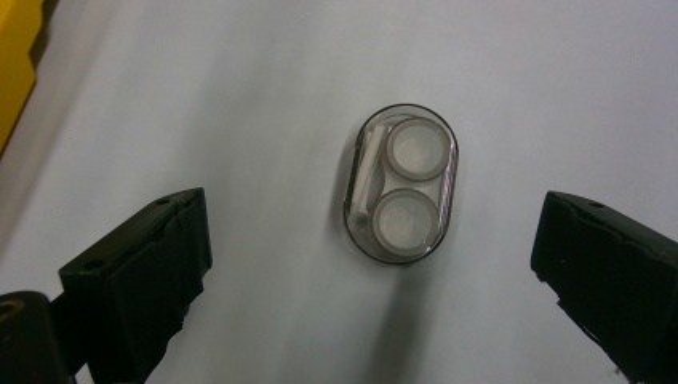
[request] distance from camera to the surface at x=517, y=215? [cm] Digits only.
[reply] 14.8
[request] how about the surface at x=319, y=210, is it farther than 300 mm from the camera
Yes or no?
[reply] No
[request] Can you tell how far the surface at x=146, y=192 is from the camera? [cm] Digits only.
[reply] 15.7
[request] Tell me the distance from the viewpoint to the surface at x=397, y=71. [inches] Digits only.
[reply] 6.4
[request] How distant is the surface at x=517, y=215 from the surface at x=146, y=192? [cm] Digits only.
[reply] 16.5
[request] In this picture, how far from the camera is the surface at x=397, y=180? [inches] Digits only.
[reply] 5.4
